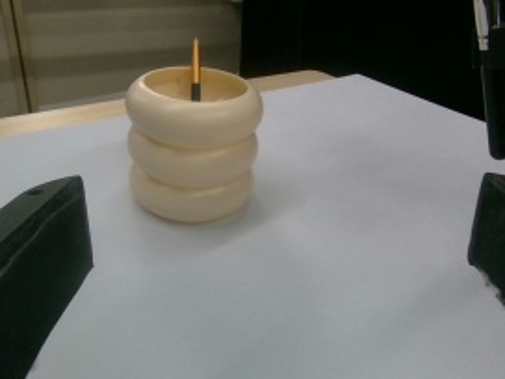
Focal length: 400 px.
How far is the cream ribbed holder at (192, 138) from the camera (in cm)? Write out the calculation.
Physical span ≈ 9.5 cm
Edges: (129, 144), (257, 144)
Span in pixels = 257 − 129 = 128 px
Distance = focal length × physical span / span in pixels = 400 × 9.5 / 128 = 29.7 cm
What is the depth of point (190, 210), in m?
0.30
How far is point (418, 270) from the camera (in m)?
0.29
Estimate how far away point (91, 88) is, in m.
1.57
